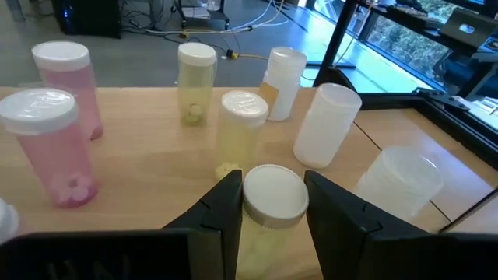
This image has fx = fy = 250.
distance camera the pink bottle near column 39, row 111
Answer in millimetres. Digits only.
104
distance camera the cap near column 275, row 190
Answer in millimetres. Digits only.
96
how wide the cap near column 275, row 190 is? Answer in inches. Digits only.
1.0
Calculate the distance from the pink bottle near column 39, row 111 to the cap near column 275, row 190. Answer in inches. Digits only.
4.1
